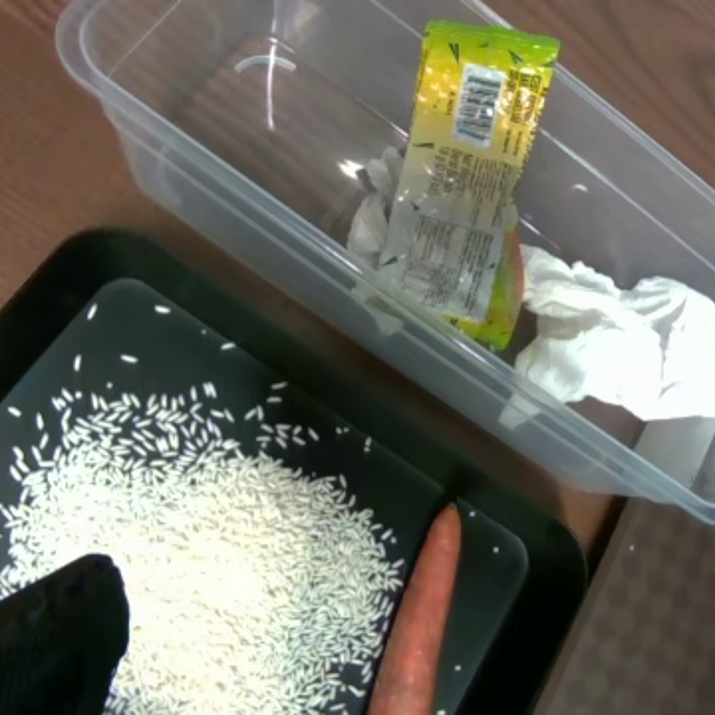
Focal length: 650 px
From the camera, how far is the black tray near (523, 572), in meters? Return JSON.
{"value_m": 0.326}

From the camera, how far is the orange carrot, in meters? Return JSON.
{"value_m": 0.286}

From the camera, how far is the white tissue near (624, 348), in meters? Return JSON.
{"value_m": 0.306}

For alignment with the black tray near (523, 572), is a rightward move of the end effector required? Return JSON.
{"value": true}

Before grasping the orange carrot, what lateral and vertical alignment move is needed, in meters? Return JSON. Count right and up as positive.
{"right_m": -0.003, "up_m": -0.163}

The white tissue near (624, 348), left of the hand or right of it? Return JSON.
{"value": "right"}

